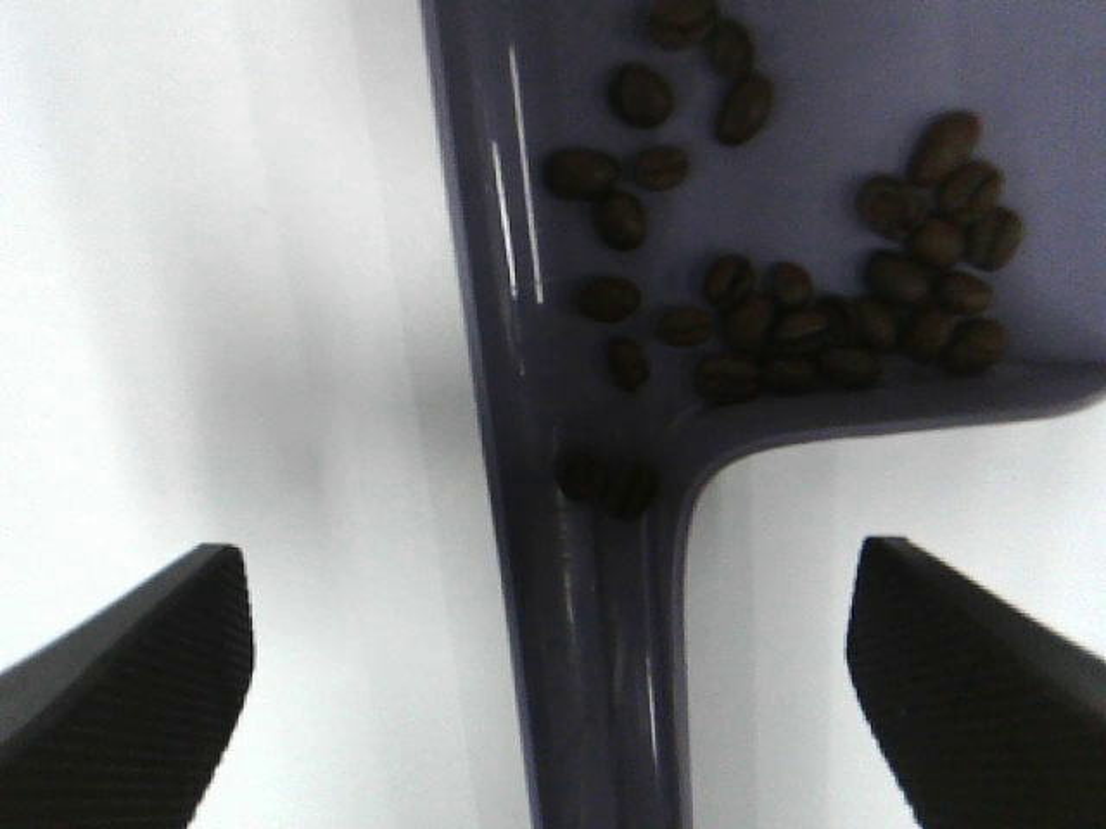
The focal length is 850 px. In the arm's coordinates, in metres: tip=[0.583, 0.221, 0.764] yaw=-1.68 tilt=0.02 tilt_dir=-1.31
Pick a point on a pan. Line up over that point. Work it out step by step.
Pan: at (519, 208)
Where the gripper would land: (542, 483)
Offset right in the picture ≈ -0.004 m
Offset up in the picture ≈ 0.050 m
Picture right, in the arm's axes = (cos(yaw), sin(yaw)) = (cos(-1.68), sin(-1.68)) = (-0.109, -0.994)
Picture up, in the arm's axes = (-sin(yaw), cos(yaw)) = (0.994, -0.109)
Move = offset right × picture right + offset up × picture up = -0.004 × (-0.109, -0.994) + 0.050 × (0.994, -0.109) = (0.050, -0.001) m
Target = tip + move = (0.583, 0.221) + (0.050, -0.001) = (0.633, 0.220) m
Length of the move = √(0.050² + (-0.001)²) = 0.050 m
Lined up before moving (within 0.02 m)? 0.050 ≥ 0.02, so no
